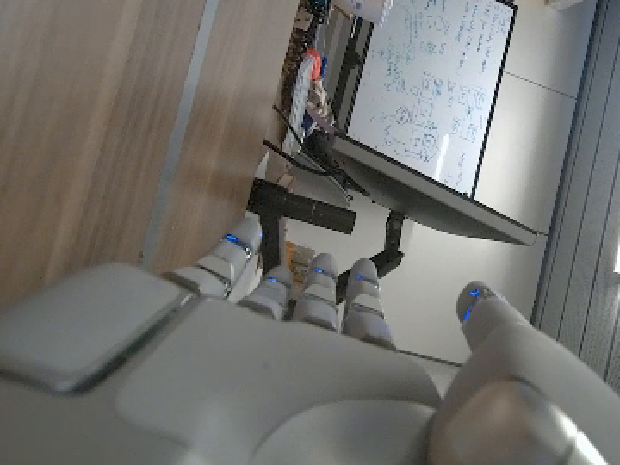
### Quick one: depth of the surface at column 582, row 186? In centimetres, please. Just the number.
199.1

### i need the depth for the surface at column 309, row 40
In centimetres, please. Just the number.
85.8

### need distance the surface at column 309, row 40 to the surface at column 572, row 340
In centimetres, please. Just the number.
195.3

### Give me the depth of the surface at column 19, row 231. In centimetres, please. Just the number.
16.0

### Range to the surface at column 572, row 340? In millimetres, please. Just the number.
1826

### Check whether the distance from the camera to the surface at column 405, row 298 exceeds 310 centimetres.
no

